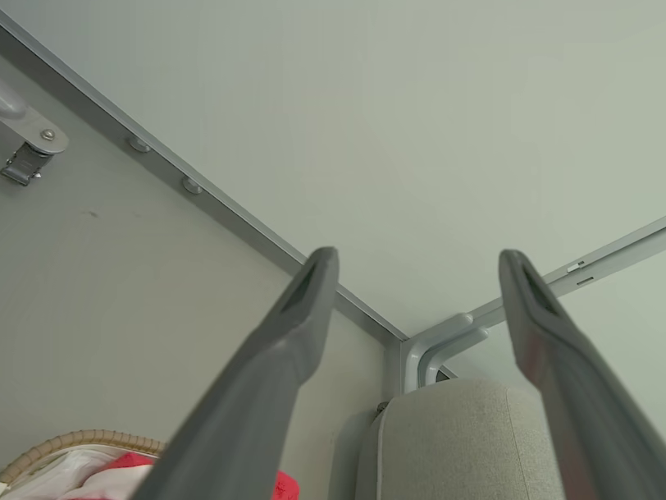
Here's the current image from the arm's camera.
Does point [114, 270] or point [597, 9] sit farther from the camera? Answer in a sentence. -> Of point [114, 270] and point [597, 9], the more remote from the camera is point [114, 270].
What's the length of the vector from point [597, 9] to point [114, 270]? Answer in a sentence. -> The Euclidean distance from point [597, 9] to point [114, 270] measures 76.0 cm.
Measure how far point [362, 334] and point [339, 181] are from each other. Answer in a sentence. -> As the crow flies, point [362, 334] to point [339, 181] is 42.3 cm.
